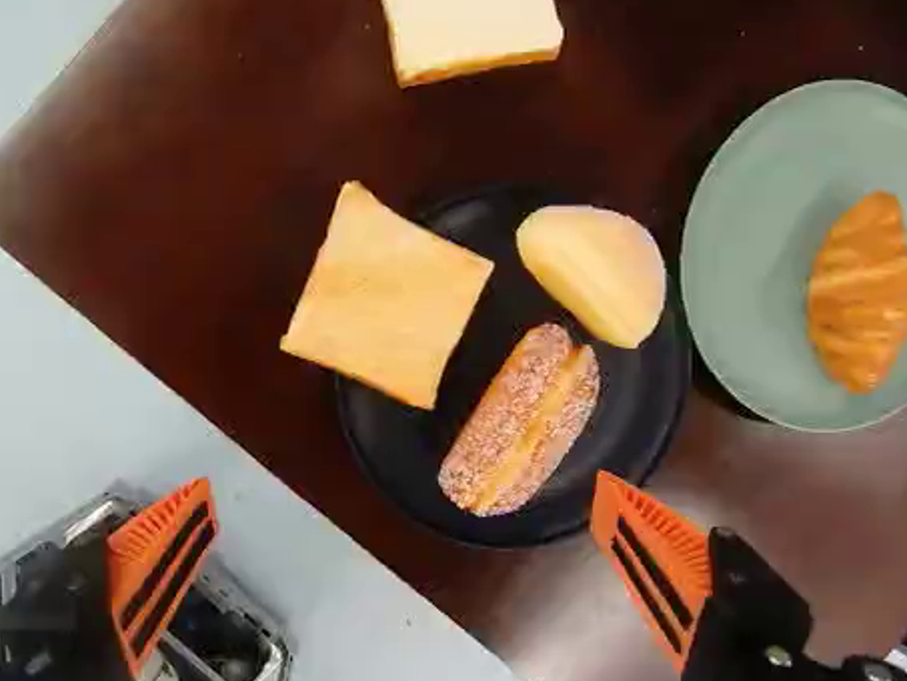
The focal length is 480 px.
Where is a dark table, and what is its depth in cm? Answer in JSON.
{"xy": [125, 171], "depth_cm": 31.7}
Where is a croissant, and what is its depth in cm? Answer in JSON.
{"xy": [867, 295], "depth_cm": 32.5}
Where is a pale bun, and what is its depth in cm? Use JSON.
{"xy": [597, 273], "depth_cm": 29.3}
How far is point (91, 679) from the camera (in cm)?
10.8
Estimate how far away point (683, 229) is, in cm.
33.6
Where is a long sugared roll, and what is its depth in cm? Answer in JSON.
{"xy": [521, 421], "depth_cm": 29.6}
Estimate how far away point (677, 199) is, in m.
0.341
